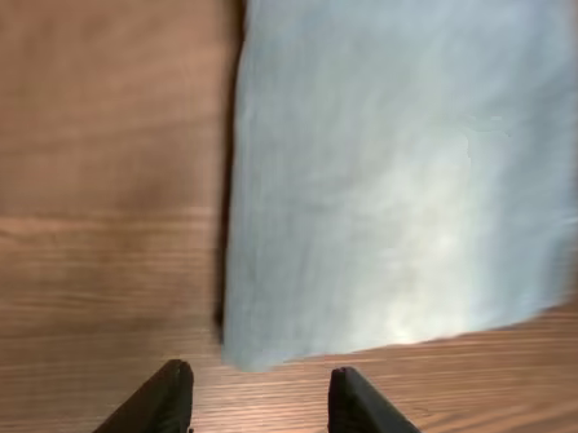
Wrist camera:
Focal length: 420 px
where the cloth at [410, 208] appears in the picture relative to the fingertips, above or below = above
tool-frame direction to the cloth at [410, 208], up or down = down
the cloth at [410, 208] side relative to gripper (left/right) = right
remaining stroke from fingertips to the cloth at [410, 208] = 0.21 m
